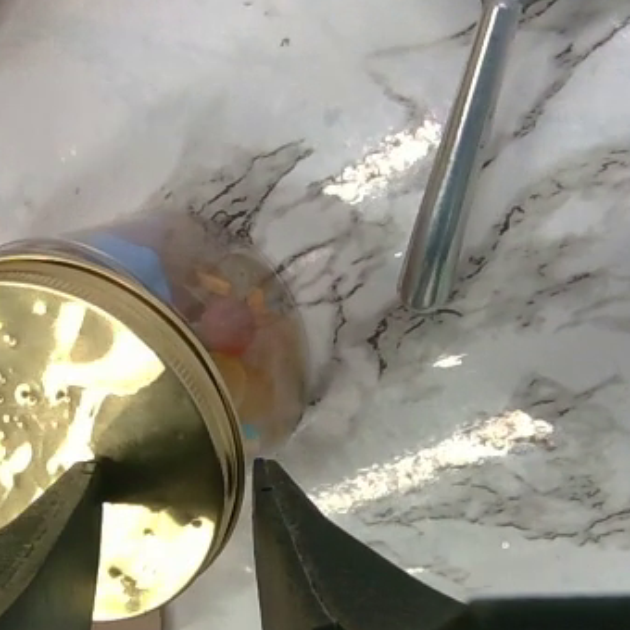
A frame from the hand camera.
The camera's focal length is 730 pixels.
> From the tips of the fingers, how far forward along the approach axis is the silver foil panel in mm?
I can't find the silver foil panel in this picture.
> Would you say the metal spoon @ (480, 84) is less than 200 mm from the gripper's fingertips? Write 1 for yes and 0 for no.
1
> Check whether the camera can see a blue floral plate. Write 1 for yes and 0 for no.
0
